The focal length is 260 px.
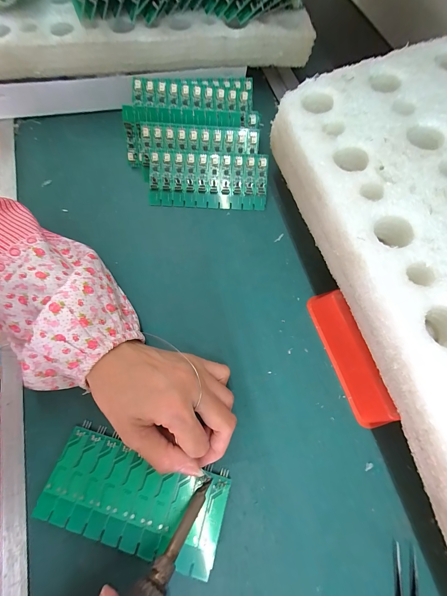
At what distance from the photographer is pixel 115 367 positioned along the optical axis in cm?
19.1

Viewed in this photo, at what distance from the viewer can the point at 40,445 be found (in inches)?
8.54

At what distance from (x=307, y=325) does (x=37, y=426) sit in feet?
0.877

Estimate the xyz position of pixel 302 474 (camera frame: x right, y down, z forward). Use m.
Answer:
(0.067, 0.151, 0.216)

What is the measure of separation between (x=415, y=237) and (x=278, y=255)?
132 mm

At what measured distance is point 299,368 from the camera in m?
0.247

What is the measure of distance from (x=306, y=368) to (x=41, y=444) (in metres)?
0.248

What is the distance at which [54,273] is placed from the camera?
0.717 feet

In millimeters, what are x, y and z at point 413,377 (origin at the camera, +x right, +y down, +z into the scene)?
(118, 50, 159)

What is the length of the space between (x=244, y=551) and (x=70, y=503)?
0.140m

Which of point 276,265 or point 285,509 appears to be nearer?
point 285,509

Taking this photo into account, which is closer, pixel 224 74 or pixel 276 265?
pixel 276 265

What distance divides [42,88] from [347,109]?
0.348 metres

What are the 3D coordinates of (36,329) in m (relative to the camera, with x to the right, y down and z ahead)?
(-0.135, 0.023, 0.182)

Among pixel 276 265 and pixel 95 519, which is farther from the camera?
pixel 276 265

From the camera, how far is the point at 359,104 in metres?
0.222

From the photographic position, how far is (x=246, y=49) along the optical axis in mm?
336

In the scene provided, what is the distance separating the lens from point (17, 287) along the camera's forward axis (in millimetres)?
204

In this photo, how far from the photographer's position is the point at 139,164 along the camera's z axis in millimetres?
320

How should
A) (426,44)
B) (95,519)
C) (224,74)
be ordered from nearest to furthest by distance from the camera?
(95,519) → (426,44) → (224,74)

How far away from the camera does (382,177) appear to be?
0.197 m

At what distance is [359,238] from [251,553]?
251 mm

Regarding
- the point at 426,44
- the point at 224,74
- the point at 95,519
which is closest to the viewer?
the point at 95,519
